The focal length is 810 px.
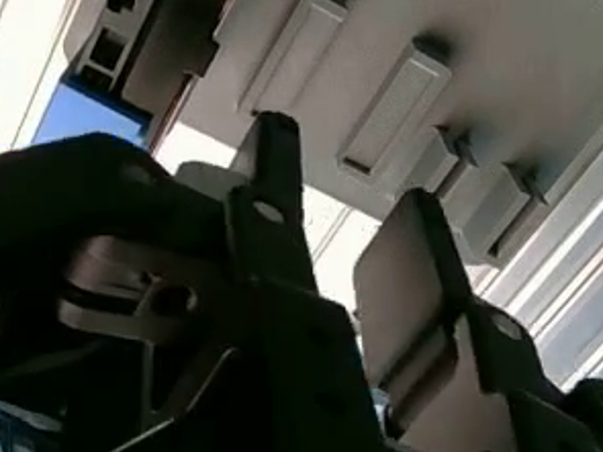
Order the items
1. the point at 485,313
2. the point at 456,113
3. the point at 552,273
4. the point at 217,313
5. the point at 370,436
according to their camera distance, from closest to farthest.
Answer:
the point at 370,436 → the point at 217,313 → the point at 485,313 → the point at 456,113 → the point at 552,273

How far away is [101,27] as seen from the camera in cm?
16.3

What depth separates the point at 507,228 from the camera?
0.34 m

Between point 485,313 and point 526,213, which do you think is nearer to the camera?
point 485,313

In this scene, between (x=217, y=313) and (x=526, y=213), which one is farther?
(x=526, y=213)

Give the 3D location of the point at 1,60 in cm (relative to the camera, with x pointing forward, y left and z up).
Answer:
(32.3, 12.1, 6.7)

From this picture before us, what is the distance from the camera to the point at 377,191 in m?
0.35

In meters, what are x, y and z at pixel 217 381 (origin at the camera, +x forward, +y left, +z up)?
(0.091, 0.010, -0.018)

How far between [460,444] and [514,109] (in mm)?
253

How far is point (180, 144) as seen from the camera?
344 millimetres

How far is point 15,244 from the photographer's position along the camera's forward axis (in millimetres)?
91

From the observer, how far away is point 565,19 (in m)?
0.32

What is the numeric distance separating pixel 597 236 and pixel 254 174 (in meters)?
0.28

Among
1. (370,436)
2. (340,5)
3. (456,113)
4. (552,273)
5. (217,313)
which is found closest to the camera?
(370,436)

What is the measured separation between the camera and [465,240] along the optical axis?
35.4 cm

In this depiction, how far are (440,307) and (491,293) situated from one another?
275 millimetres

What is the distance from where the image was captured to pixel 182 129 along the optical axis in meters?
0.34

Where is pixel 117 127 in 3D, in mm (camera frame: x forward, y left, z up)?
(169, 39, 20)

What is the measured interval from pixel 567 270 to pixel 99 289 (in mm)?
318

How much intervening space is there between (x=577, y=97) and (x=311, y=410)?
0.945 ft

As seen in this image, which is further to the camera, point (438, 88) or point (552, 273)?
point (552, 273)

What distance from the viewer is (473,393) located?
0.354ft

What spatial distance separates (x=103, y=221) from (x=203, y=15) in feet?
0.24
